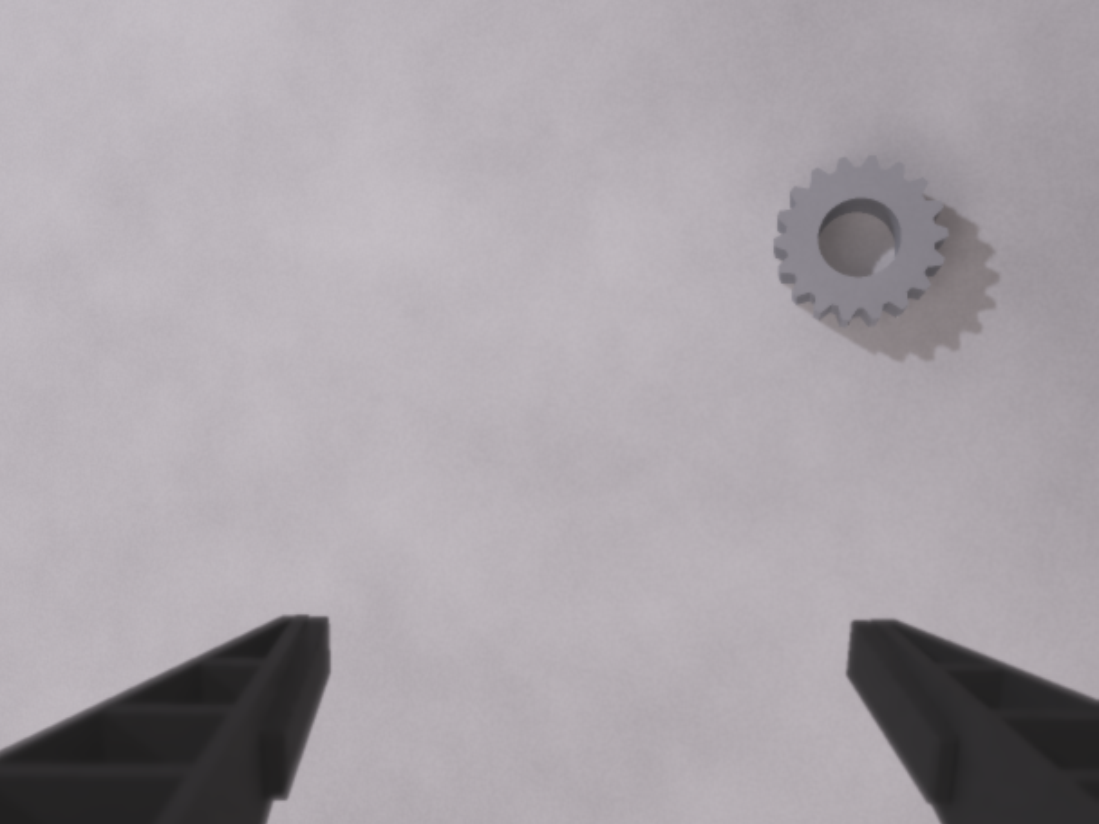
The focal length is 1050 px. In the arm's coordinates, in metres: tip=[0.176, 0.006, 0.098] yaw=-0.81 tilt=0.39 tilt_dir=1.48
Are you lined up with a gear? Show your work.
Gear: at (879, 203)
Where the gripper would land: (668, 571)
Gap right in the picture ≈ 0.039 m
Gap up in the picture ≈ 0.070 m
Picture right, in the arm's axes = (cos(yaw), sin(yaw)) = (cos(-0.81), sin(-0.81)) = (0.689, -0.724)
Picture up, in the arm's axes = (-sin(yaw), cos(yaw)) = (0.724, 0.689)
Move = gap right × picture right + gap up × picture up = 0.039 × (0.689, -0.724) + 0.070 × (0.724, 0.689) = (0.078, 0.020) m
Target = tip + move = (0.176, 0.006) + (0.078, 0.020) = (0.254, 0.026) m
Length of the move = √(0.078² + 0.020²) = 0.081 m
Lined up (within 0.02 m)? 0.081 ≥ 0.02, so no
